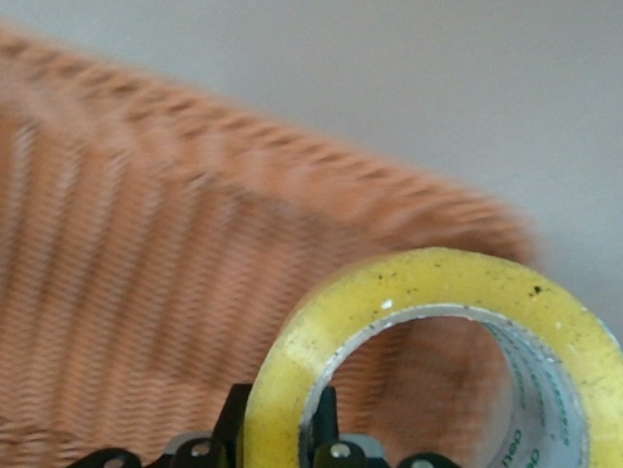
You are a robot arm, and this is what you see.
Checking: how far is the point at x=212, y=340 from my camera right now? 285 mm from the camera.
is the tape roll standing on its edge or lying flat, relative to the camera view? upright, hole facing the camera
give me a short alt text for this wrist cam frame Tape roll at the gripper, ribbed orange fabric behind
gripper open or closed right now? It's partly open, with the jaws apart on either side of the tape roll's rim.
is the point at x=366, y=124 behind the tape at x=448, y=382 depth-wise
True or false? True
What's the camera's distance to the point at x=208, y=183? 268 mm or so.
